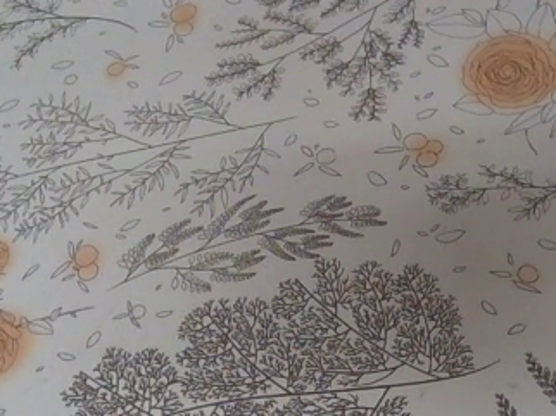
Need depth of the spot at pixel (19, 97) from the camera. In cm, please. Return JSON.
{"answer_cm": 33.5}
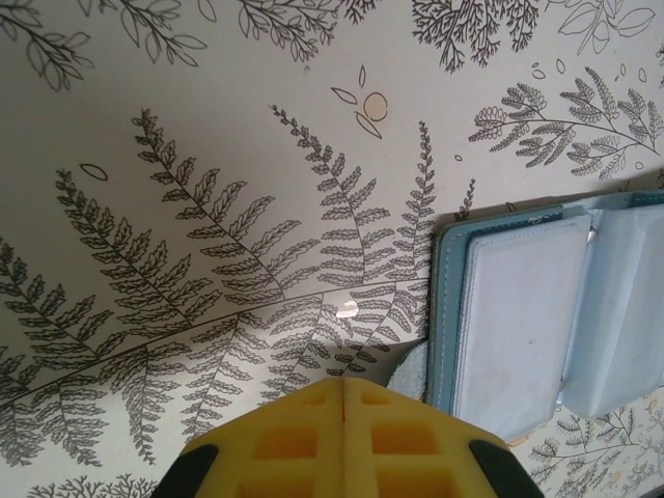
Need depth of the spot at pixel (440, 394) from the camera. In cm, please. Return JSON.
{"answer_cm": 14.5}
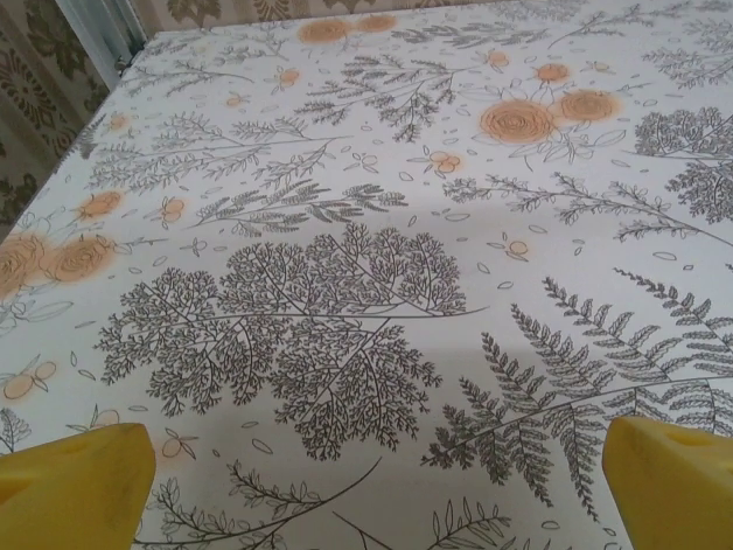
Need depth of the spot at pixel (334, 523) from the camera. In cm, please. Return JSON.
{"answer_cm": 14.2}
